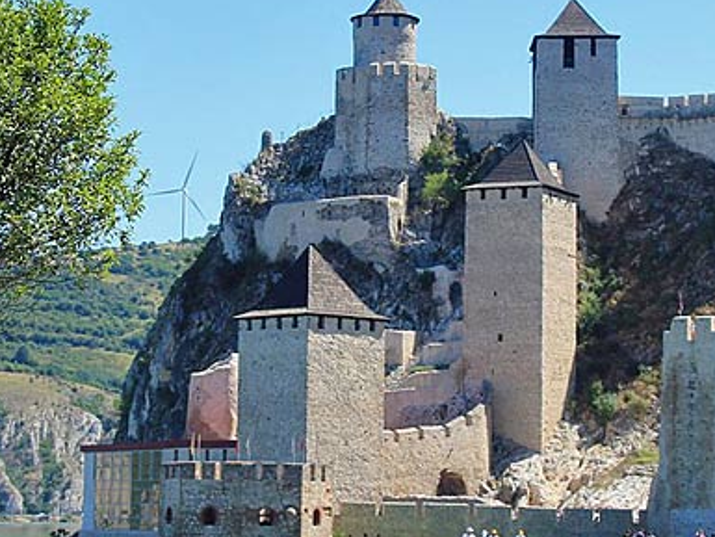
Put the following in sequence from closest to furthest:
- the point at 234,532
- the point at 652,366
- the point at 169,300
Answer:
the point at 234,532 → the point at 652,366 → the point at 169,300

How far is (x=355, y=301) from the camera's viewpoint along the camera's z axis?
53106 millimetres

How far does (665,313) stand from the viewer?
63.4 meters

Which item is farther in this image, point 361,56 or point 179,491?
point 361,56

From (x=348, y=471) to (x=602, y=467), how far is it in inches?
386

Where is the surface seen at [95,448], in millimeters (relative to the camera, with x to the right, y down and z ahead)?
(-8315, 5723, 59966)

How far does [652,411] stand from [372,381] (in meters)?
11.4

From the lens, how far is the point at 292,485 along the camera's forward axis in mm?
48518

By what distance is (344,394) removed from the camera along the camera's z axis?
5208 centimetres

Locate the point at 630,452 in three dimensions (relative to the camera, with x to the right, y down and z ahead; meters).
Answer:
(8.53, 5.75, 58.44)

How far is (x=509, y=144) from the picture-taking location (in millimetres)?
70179

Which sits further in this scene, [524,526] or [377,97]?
[377,97]

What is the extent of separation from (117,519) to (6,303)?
39.9 meters

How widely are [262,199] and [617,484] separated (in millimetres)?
23439

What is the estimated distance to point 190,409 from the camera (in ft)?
203

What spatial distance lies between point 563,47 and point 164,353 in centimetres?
2007

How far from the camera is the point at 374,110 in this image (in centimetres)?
7065

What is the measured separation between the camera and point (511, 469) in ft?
188

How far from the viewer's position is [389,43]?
71.2 metres

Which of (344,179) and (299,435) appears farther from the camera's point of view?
(344,179)

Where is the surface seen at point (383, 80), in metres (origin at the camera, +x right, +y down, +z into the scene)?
(0.98, -7.06, 70.50)

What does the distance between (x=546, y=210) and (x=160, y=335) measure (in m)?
21.5

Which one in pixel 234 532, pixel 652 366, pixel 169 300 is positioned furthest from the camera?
pixel 169 300
